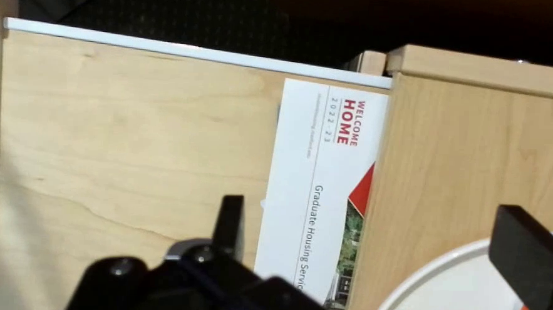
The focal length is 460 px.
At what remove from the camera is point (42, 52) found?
1.241ft

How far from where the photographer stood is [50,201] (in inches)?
15.83

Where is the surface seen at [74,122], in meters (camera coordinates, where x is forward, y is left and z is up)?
(0.386, 0.167, 0.027)

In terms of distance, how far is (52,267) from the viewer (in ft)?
1.36

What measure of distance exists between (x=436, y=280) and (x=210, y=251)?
258 millimetres

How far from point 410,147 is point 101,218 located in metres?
0.27

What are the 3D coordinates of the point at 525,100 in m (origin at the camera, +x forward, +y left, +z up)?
(0.305, -0.167, 0.036)

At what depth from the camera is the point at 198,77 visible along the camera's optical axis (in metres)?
0.37

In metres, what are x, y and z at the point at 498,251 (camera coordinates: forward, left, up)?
(0.154, -0.075, -0.033)

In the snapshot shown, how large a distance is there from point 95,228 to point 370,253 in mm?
236

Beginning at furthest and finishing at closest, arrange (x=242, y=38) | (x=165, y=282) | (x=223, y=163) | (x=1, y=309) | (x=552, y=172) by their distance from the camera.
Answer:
(x=242, y=38) → (x=1, y=309) → (x=223, y=163) → (x=552, y=172) → (x=165, y=282)

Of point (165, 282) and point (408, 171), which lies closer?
point (165, 282)

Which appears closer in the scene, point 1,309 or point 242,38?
point 1,309

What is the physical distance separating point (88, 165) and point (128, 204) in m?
0.05

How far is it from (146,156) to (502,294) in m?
0.29

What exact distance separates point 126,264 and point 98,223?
320 millimetres

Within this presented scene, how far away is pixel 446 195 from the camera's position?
0.32m

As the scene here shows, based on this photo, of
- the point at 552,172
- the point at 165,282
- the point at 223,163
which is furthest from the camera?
the point at 223,163

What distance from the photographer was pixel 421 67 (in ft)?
1.01

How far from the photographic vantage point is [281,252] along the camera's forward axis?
381mm

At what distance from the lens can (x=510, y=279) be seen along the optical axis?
14.5 centimetres

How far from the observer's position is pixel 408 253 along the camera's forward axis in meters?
0.33

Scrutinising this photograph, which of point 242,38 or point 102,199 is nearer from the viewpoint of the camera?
point 102,199
